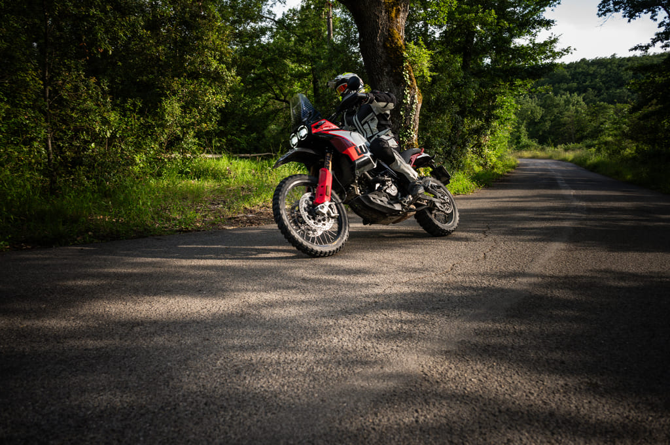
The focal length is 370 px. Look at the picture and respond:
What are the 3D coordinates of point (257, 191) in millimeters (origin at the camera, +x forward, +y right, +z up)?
(8211, -1730, 686)

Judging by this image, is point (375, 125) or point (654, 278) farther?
point (375, 125)

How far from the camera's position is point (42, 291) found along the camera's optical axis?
298cm

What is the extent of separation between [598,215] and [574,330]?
5.72 m

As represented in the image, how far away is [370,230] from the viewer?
5.61 meters

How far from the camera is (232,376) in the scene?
1835 millimetres

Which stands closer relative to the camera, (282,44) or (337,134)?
(337,134)

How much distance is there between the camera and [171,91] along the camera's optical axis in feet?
38.7

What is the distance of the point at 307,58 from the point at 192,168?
15113 mm

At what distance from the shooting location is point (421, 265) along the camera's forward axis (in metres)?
3.78

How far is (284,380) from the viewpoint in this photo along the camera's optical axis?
1.80 m

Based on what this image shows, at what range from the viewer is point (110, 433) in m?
1.43

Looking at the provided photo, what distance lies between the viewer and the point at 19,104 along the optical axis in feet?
20.3

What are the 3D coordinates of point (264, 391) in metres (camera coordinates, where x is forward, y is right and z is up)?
(1.72, -0.33, -0.79)

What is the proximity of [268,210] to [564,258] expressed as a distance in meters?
4.99

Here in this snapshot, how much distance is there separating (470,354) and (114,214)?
5.68m

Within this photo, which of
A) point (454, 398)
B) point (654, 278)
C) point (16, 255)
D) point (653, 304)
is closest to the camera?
point (454, 398)

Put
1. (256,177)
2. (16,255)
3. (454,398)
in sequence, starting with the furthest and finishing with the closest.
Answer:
(256,177) → (16,255) → (454,398)

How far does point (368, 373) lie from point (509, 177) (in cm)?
1928

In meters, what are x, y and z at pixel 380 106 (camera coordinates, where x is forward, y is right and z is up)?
(4.64, 0.57, 1.46)

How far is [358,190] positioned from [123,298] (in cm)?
263

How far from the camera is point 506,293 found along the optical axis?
303 centimetres

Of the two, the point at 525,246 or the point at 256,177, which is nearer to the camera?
the point at 525,246
